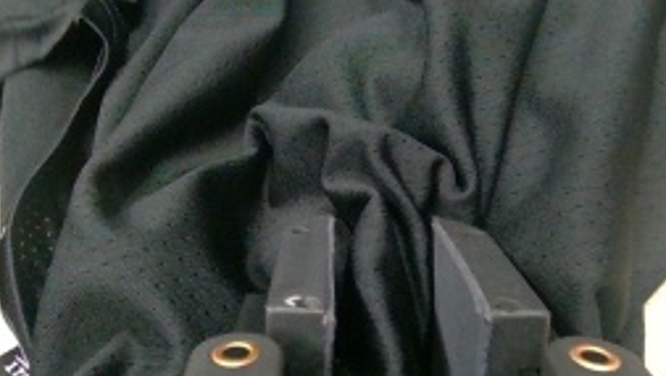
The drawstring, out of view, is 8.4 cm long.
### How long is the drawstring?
The drawstring is 8.4 cm long.

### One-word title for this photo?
Folds

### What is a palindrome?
A palindrome is a word or phrase that reads the same forwards and backwards.

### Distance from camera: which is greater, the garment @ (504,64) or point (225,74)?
Point (225,74)

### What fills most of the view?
Dark, wrinkled fabric with tiny holes fills most of the view.

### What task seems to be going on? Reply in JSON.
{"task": "grasping dark fabric with a gripper"}

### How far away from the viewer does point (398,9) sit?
15.1 centimeters

